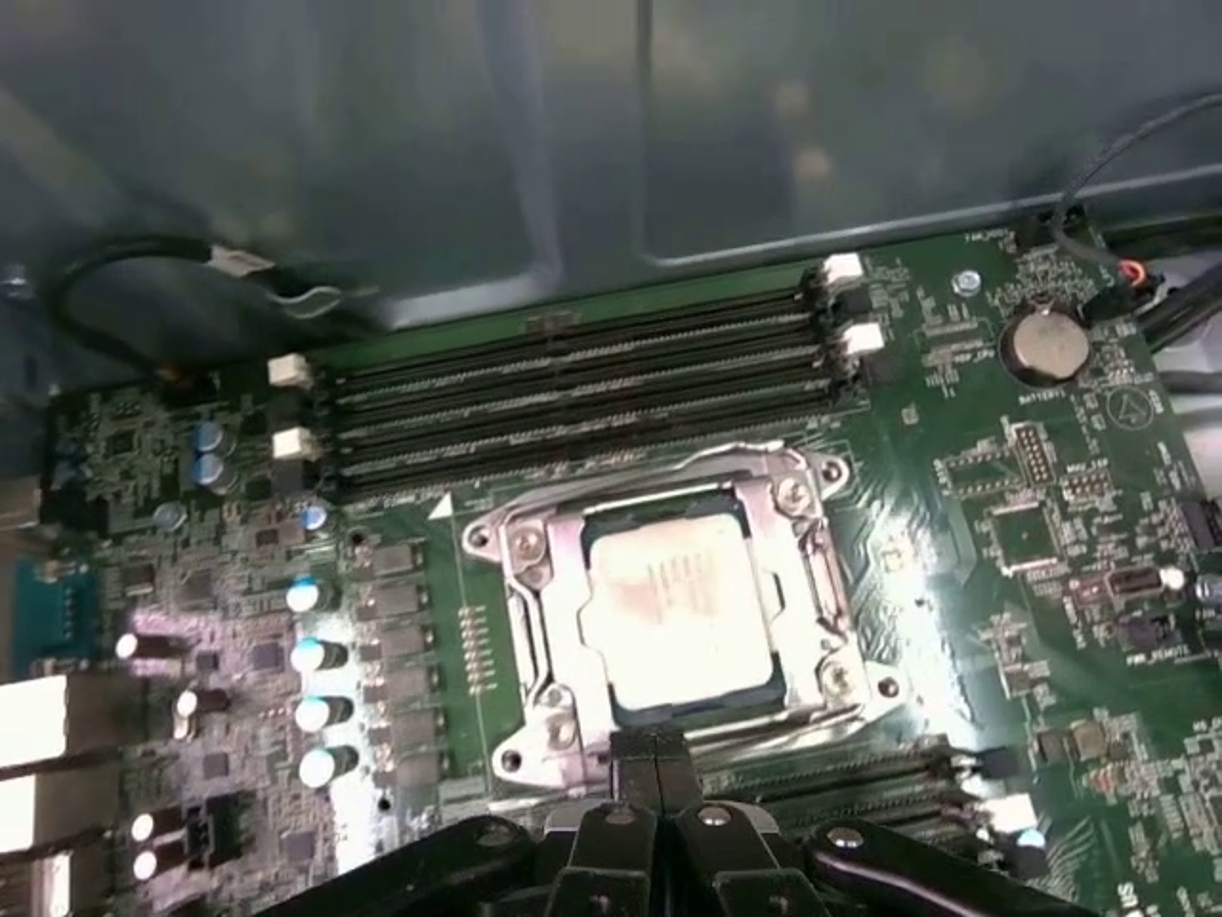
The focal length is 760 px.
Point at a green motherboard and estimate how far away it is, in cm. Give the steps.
Location: (982, 488)
Endpoints: (98, 572), (1200, 572)
Size in pixels = 1200 - 98 = 1102 px
Physical size: about 28.7 cm
Depth = focal length * physical size / size in pixels = 760 * 28.7 / 1102 = 19.8 cm
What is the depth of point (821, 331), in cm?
20.4
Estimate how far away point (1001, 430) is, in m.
0.203
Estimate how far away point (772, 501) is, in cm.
19.3
